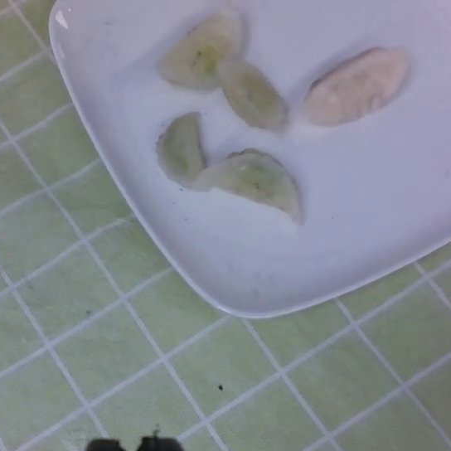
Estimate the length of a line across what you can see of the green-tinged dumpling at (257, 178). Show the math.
True size ≈ 2.5 cm
Edges: (250, 199), (267, 154)
Apparent size = √((267 − 250)² + (199 − 154)²) = 48 px
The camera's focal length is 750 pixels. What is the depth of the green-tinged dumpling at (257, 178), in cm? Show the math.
Depth = focal length × true size ÷ apparent size = 750 × 2.5 ÷ 48 = 39.1 cm
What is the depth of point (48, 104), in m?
0.444
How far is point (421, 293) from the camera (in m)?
0.401
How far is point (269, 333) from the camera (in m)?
0.397
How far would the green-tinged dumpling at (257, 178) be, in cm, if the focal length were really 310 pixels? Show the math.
Depth = focal length × true size ÷ apparent size = 310 × 2.5 ÷ 48 = 16.1 cm
